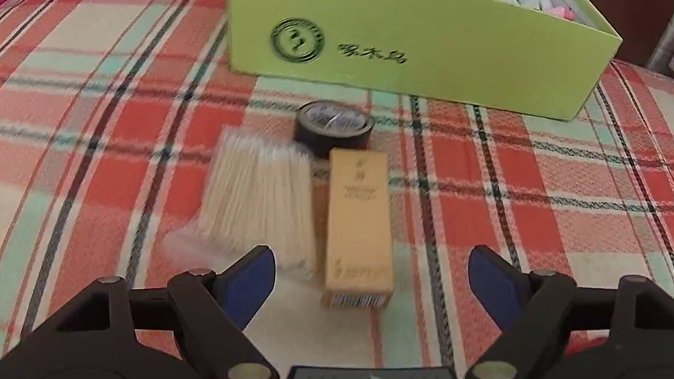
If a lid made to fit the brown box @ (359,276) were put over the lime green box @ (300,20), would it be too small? yes
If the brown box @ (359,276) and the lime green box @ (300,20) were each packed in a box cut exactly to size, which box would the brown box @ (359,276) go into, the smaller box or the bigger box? the smaller box
